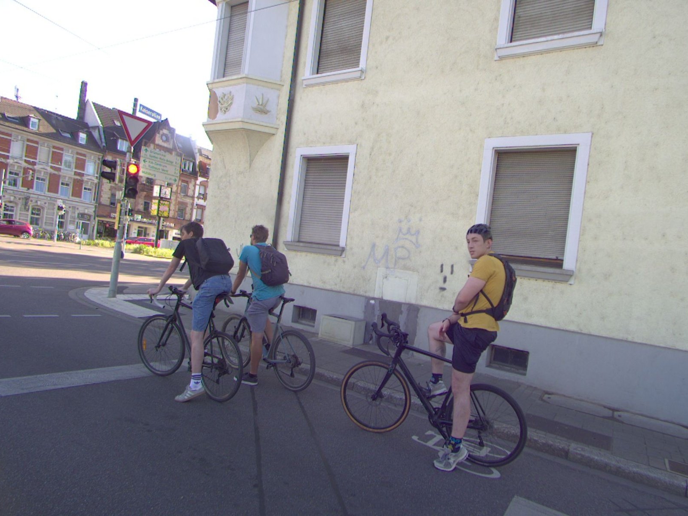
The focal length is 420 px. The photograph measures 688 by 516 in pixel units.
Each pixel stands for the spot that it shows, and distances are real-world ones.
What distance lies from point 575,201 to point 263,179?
6.30 m

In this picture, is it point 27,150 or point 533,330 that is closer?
point 533,330

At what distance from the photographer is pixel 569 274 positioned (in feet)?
19.0

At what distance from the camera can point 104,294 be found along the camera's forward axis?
429 inches

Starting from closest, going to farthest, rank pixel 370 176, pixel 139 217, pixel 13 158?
pixel 370 176
pixel 13 158
pixel 139 217

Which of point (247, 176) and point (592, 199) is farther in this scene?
point (247, 176)

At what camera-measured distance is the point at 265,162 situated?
9553 millimetres

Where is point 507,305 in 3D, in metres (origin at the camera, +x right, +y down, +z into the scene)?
(1.33, 0.37, 3.38)

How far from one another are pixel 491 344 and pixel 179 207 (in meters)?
68.8

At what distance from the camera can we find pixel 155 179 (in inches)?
434

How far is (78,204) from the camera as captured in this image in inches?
2163

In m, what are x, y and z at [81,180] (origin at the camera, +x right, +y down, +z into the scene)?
(-32.48, -9.23, 55.20)

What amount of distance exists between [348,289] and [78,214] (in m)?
57.8

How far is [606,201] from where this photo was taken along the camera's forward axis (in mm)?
5711

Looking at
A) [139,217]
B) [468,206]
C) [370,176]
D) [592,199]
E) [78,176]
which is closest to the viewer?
[592,199]

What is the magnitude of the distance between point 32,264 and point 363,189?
14.3 metres

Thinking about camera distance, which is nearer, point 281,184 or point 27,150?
point 281,184

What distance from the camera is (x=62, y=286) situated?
11.6 meters

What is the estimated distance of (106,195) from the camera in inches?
2270

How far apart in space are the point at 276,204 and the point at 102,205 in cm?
5675

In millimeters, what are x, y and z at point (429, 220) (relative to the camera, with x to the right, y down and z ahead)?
(1471, -611, 7209)

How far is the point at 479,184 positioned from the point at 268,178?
15.5 ft

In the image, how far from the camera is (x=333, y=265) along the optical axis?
8273 mm
